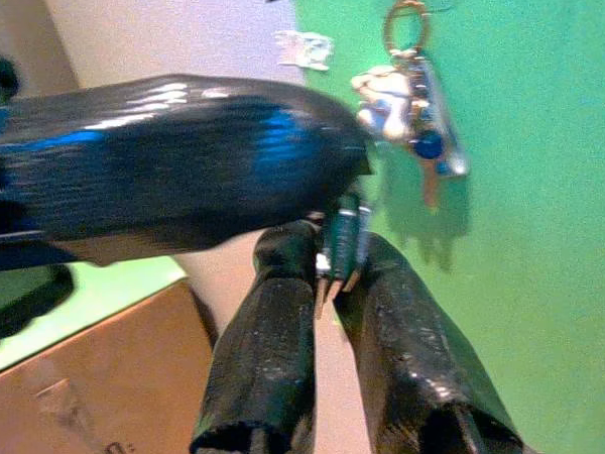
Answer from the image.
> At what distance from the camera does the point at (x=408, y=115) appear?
202mm
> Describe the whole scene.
Black gripper parts reach into the view, with a small dark green and metallic item near their tips. A ring with several small trinkets attached lies on a bright green surface to the right. A brown, box-like object is at the lower left, and a scrap of something white is near the top.
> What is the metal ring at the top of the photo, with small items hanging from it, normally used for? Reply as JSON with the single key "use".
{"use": "holding keys and small charms together"}
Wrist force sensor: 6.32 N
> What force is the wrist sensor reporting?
The wrist sensor is reporting 6.32 N.
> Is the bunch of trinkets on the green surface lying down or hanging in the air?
It is lying down on the green surface.
